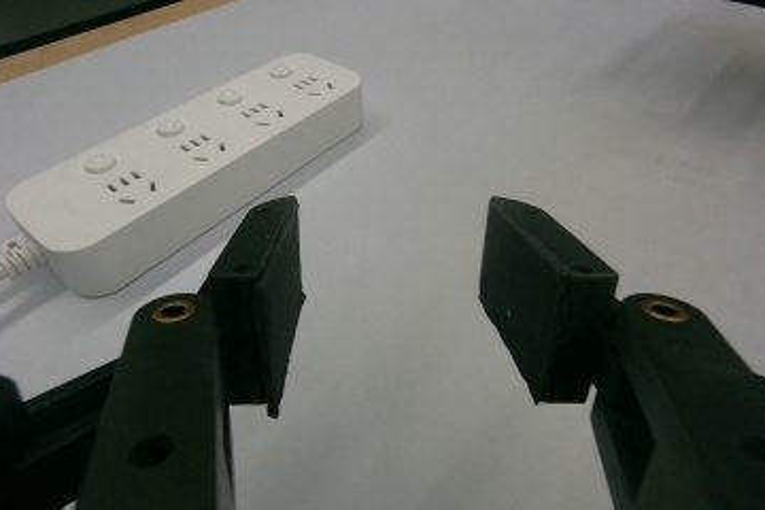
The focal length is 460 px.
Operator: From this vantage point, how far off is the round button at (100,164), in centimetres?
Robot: roughly 23.0 cm
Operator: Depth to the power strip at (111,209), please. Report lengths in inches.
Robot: roughly 8.3 in
